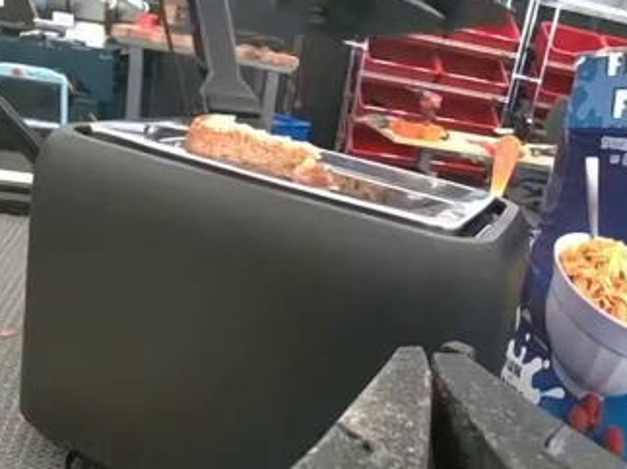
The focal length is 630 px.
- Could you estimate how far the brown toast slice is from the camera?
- 0.273m
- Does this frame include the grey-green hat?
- No
